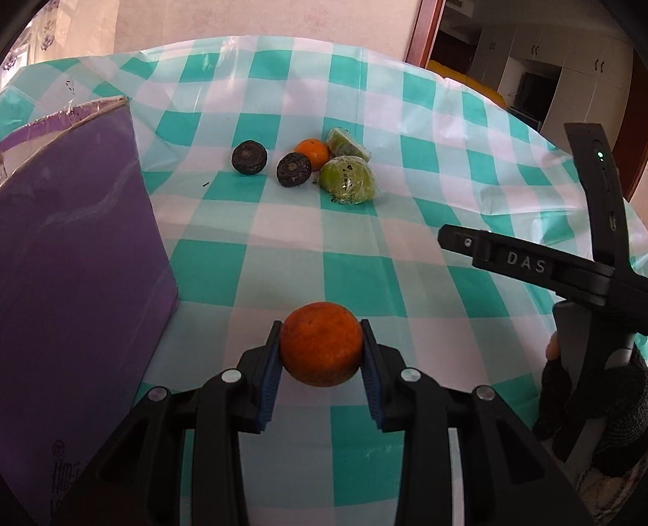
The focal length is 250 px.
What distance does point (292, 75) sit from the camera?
11.13 inches

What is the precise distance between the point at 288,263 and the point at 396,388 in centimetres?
12.6

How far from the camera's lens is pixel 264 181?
0.834 ft

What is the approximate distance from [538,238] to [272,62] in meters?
0.469

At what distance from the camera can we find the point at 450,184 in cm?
31.9

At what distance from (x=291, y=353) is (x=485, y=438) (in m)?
0.075

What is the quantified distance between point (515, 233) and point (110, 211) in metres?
0.424

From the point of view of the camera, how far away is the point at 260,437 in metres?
0.099

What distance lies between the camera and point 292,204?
0.233m

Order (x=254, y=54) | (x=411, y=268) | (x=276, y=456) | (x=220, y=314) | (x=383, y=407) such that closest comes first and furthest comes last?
(x=383, y=407) → (x=276, y=456) → (x=220, y=314) → (x=411, y=268) → (x=254, y=54)

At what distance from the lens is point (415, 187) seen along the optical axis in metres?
0.305

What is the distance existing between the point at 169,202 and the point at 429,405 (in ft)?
0.826

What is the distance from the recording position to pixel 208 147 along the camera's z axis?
28.1 cm

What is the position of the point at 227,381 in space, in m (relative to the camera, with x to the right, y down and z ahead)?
(-0.031, 0.037, 0.070)

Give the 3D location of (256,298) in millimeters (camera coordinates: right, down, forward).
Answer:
(-42, 22, 156)

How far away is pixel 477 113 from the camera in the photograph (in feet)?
1.052

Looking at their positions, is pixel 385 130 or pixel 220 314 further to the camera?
pixel 385 130

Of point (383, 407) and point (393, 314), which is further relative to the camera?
point (393, 314)

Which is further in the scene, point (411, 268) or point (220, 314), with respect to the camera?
point (411, 268)

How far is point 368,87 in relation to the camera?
0.979 feet

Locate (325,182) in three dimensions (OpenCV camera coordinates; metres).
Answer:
(0.001, -0.082, 0.250)

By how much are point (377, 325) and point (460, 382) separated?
7.0cm

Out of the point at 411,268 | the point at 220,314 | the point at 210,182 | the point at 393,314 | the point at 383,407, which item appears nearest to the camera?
the point at 383,407
